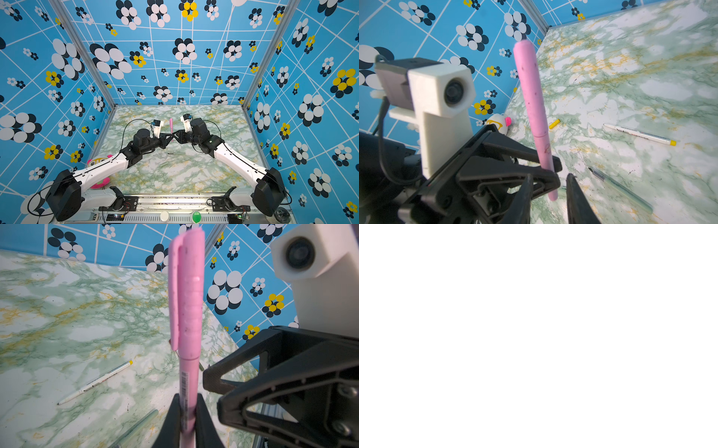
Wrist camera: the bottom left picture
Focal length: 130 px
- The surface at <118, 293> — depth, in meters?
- 0.397 m
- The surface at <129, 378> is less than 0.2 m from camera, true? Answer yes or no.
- no
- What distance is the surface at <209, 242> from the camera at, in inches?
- 28.1 in
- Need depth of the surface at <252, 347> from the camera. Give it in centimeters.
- 10.6 cm
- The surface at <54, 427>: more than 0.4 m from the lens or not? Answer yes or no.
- no
